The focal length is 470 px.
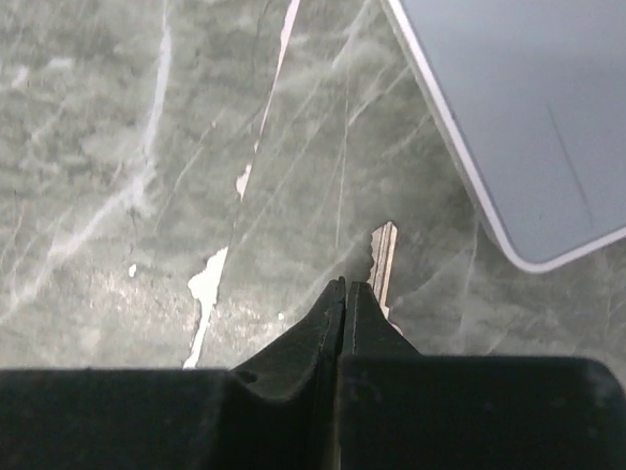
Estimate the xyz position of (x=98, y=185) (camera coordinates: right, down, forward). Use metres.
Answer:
(-0.071, -0.017, 0.165)

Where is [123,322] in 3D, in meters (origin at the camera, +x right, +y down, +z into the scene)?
(-0.066, 0.031, 0.174)

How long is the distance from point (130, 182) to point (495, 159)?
118mm

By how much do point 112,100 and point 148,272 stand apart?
58 mm

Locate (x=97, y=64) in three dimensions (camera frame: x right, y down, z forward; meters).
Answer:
(-0.068, -0.054, 0.157)

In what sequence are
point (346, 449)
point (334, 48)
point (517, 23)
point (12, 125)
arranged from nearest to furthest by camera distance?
point (346, 449), point (517, 23), point (334, 48), point (12, 125)

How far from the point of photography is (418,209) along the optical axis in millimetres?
149

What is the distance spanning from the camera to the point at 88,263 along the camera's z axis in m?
0.171

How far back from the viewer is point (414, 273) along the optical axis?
15.3 centimetres

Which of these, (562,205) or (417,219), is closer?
(562,205)

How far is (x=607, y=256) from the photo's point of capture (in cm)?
14.1

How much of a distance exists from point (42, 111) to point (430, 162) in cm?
12.8

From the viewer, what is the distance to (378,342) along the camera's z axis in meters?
0.091

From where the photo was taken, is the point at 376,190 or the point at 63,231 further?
the point at 63,231

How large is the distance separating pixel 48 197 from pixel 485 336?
156 millimetres

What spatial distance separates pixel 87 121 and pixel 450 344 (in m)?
0.142

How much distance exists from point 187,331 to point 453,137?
11.2cm

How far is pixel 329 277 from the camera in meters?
0.158

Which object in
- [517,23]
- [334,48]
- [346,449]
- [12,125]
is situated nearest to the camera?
[346,449]

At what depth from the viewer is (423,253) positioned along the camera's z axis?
151mm

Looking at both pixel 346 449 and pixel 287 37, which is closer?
pixel 346 449

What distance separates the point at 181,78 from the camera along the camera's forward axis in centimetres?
15.3

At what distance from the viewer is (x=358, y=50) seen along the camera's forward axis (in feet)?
0.467
